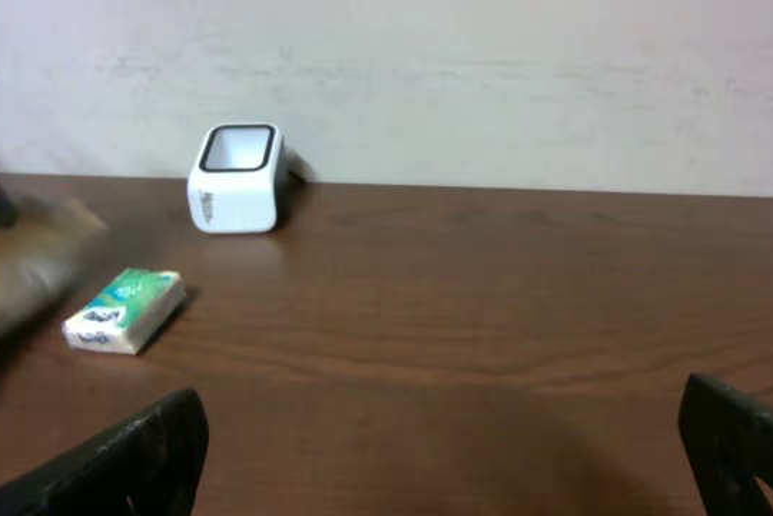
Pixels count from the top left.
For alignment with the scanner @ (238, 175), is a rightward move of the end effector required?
No.
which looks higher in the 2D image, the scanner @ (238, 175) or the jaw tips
The scanner @ (238, 175).
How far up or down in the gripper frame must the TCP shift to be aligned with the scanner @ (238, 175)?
49mm down.
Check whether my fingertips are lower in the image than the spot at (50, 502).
No.
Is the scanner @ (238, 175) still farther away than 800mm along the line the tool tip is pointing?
No.
